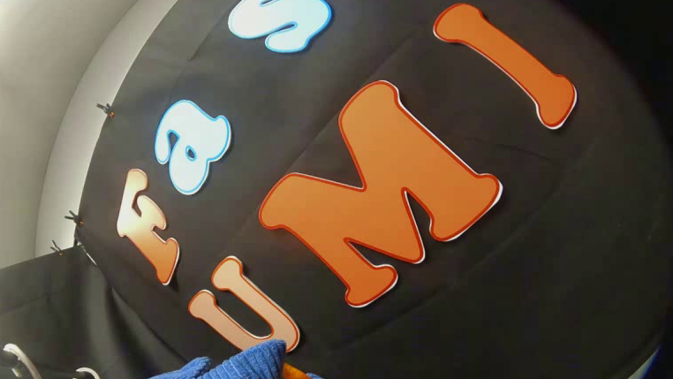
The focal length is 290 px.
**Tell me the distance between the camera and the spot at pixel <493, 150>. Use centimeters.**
41.3 cm

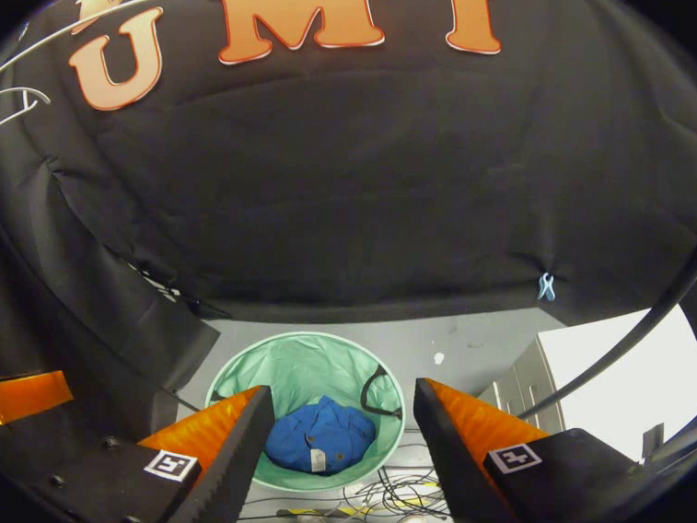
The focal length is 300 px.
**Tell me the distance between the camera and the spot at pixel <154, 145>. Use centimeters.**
59.9 cm

